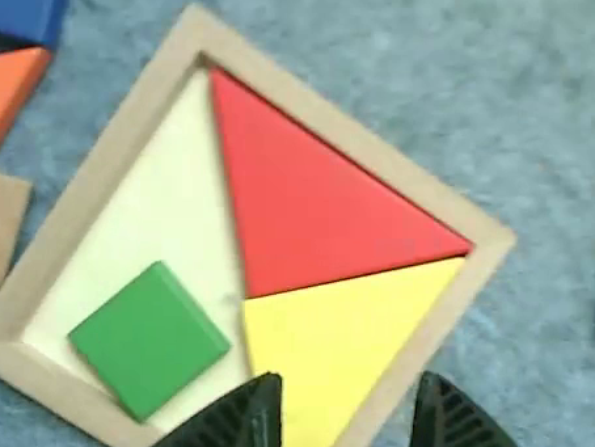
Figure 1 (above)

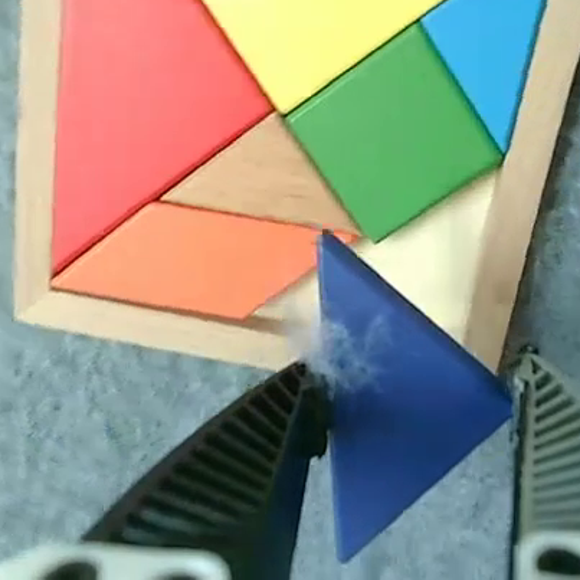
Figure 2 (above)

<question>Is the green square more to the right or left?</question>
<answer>right</answer>
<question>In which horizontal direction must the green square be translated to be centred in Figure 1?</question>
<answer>right</answer>
